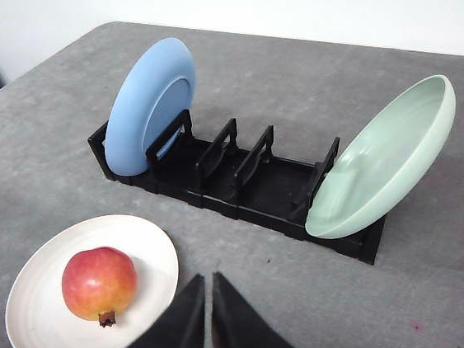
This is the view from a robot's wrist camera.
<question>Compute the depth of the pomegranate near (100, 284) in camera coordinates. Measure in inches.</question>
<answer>It's about 15 inches away.</answer>
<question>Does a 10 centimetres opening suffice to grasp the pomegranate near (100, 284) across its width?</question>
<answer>Yes.</answer>
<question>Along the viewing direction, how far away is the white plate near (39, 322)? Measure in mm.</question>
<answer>The white plate near (39, 322) sits about 422 millimetres away.</answer>
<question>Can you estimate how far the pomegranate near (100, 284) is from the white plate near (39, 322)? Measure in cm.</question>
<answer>Around 10 centimetres.</answer>
